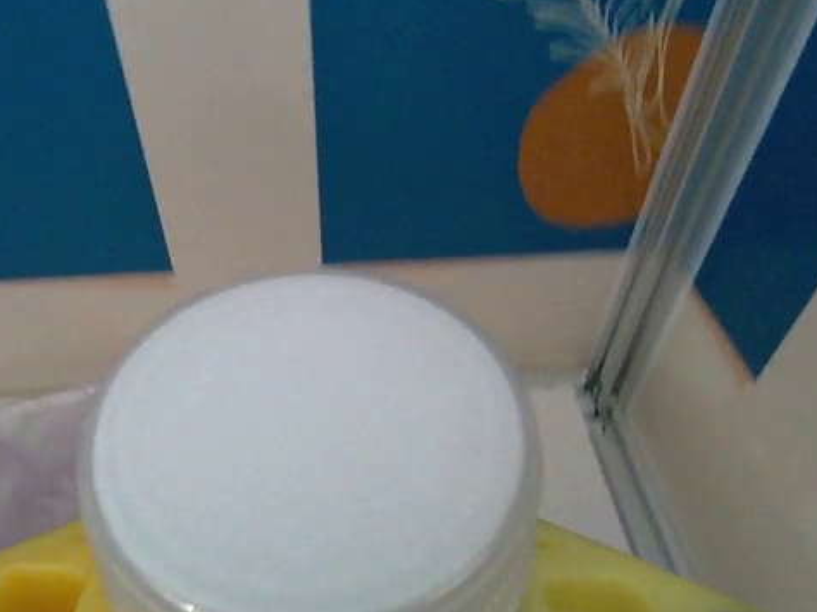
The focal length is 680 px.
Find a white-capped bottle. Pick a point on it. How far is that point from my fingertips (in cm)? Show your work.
Where the fingertips would meet: pixel (321, 540), depth ≈ 9.4 cm
White-capped bottle: pixel (307, 455), depth ≈ 5.5 cm
Ahead = object depth - fingertip depth = 5.5 - 9.4 = -3.9 cm
Right of the fingertips ≈ -0.2 cm
Down from the fingertips ≈ -2.1 cm
Straight-line distance = √(ahead² + right² + down²) = √((-3.9)² + (-0.2)² + (-2.1)²) = 4.4 cm
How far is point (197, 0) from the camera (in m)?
0.410
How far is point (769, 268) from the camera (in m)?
0.438
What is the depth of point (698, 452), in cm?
52.2
